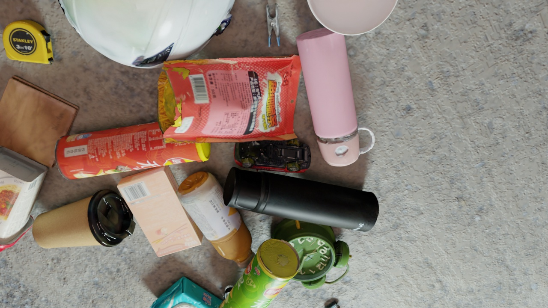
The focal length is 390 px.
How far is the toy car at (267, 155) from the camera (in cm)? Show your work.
Opposite edges: (234, 155), (311, 155)
True size across the line of sight ≈ 12.1 cm
Size in the image = 311 - 234 = 77 px
Depth = focal length × true size / size in the image = 390 × 12.1 / 77 = 61.3 cm
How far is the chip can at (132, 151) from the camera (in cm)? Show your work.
Opposite edges: (56, 164), (209, 143)
True size across the line of sight ≈ 23.2 cm
Size in the image = √((209 - 56)² + (164 - 143)²) = 154 px
Depth = focal length × true size / size in the image = 390 × 23.2 / 154 = 58.8 cm
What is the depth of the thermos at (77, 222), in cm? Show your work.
Opposite edges: (38, 245), (129, 208)
True size across the line of sight ≈ 16.0 cm
Size in the image = √((129 - 38)² + (245 - 208)²) = 98 px
Depth = focal length × true size / size in the image = 390 × 16.0 / 98 = 63.7 cm
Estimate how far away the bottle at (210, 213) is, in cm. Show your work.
Opposite edges: (188, 176), (248, 262)
True size across the line of sight ≈ 17.6 cm
Size in the image = √((248 - 188)² + (262 - 176)²) = 105 px
Depth = focal length × true size / size in the image = 390 × 17.6 / 105 = 65.4 cm
